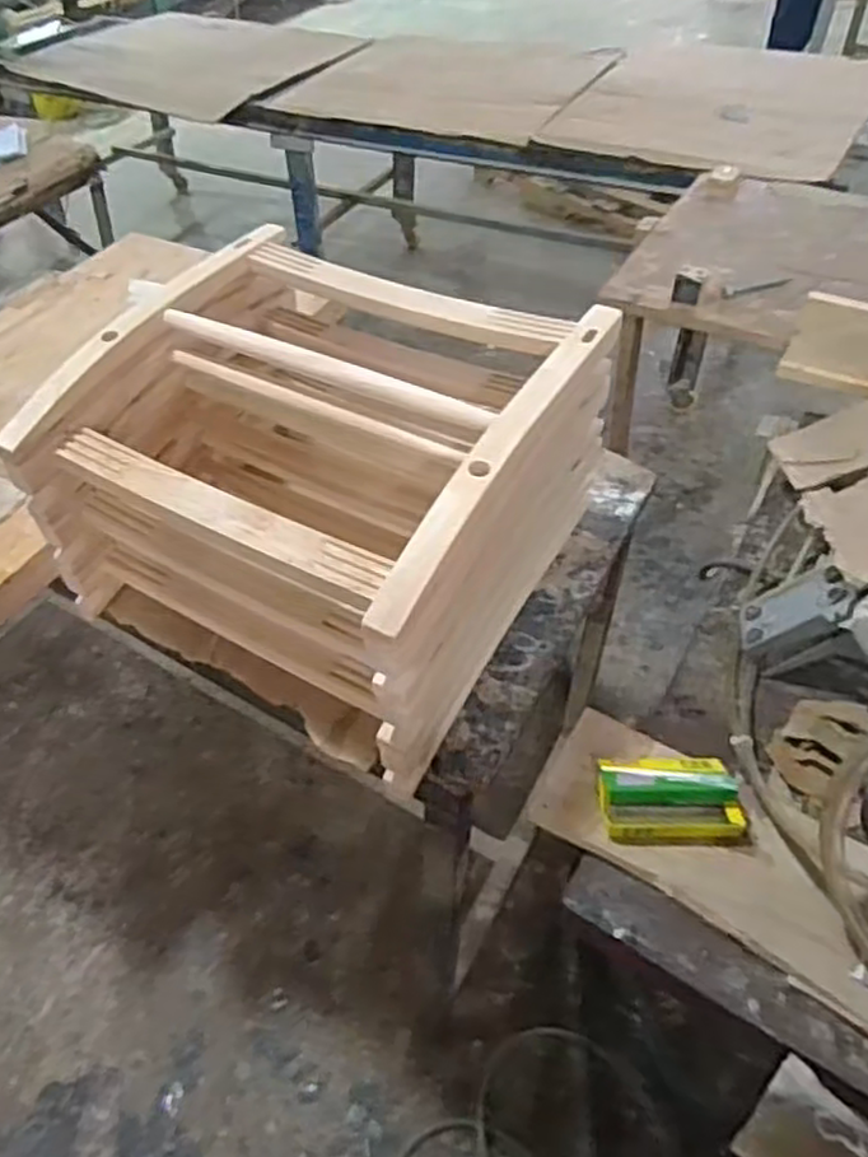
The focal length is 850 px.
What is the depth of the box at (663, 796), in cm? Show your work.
Endpoints: (597, 799), (740, 800)
True size ≈ 13.9 cm
Size in pixels = sqrt((740 - 597)^2 + (800 - 799)^2) = 143 px
Distance from the camera = focal length * true size / size in pixels = 850 * 13.9 / 143 = 82.6 cm
